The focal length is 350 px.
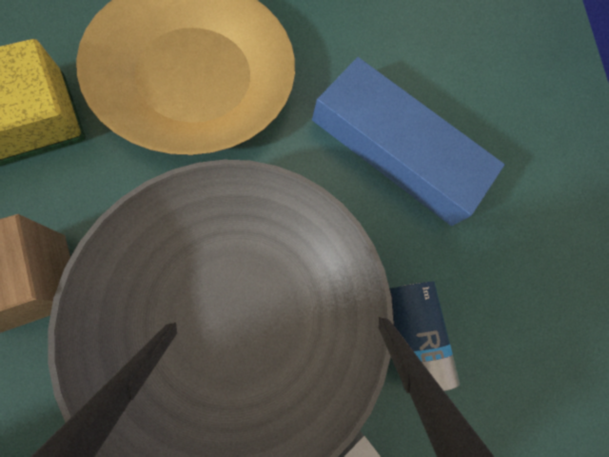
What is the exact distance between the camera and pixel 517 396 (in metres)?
0.23

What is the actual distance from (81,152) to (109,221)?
3.24 inches

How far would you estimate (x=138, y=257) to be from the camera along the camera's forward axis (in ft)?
0.69

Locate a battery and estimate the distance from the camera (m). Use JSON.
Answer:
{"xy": [424, 329], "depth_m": 0.202}

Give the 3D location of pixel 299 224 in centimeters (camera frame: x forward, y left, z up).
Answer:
(22.7, 0.3, 0.3)

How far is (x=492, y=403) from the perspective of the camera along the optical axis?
22.7 cm

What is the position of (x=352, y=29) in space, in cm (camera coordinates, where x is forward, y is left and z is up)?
(29.7, -4.1, 17.1)

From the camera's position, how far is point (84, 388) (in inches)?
6.92

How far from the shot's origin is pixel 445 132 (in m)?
0.25

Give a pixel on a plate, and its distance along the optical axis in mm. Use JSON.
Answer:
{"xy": [186, 71], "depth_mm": 262}

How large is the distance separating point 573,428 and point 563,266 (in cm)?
11.0

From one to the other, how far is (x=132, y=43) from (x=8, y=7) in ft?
0.34

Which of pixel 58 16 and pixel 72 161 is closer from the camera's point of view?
pixel 72 161

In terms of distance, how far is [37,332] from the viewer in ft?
0.68

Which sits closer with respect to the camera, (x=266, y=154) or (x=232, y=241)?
(x=232, y=241)

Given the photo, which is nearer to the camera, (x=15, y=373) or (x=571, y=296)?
(x=15, y=373)

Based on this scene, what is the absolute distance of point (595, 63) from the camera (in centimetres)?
32.0

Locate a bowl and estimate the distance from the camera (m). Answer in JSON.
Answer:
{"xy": [238, 309], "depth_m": 0.220}

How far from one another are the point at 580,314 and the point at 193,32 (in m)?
0.36

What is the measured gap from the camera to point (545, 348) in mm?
241

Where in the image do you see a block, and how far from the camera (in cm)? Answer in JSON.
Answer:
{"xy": [29, 269], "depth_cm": 17.3}
